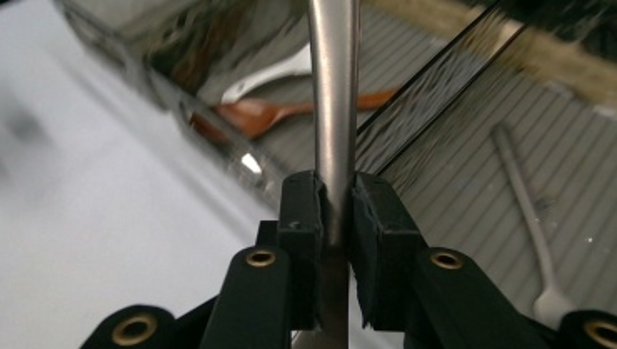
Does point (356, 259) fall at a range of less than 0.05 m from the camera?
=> no
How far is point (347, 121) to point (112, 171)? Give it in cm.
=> 26.3 cm
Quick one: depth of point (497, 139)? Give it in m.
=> 0.282 m
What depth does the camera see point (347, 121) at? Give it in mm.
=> 83 mm
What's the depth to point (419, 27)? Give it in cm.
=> 36.5 cm
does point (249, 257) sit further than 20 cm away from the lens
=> no
